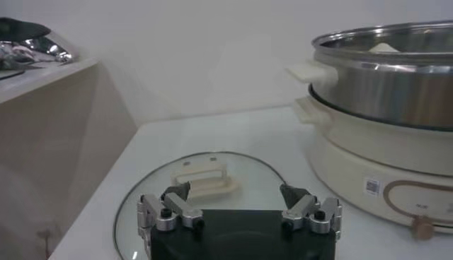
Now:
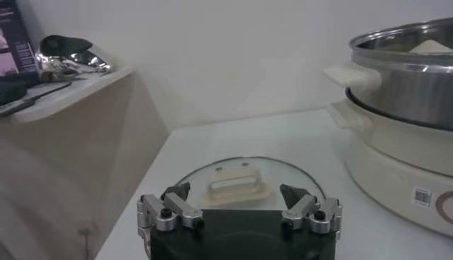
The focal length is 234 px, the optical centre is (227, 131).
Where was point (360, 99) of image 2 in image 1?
[320, 95]
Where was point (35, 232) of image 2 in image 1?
out of view
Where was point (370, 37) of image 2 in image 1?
[331, 37]
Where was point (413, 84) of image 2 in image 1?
[366, 81]
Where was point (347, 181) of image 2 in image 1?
[309, 174]
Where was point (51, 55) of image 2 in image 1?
[2, 40]
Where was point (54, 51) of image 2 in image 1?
[5, 35]
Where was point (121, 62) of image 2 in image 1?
[84, 52]
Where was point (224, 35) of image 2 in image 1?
[195, 29]
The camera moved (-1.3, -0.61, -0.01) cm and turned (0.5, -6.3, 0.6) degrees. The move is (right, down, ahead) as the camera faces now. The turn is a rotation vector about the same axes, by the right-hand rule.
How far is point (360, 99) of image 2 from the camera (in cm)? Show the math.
In image 1: (320, 95)
Lens distortion: small
Without the rotation = (320, 95) rotated by (-0.5, 6.3, -0.6) degrees = (351, 94)
Shift in x = 351 - 360 = -9 px, too small to triangulate
Depth by eye ≈ 32.2 cm
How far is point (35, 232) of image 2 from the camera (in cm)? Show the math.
In image 1: out of view, so can't triangulate
Depth by eye ≈ 104.4 cm
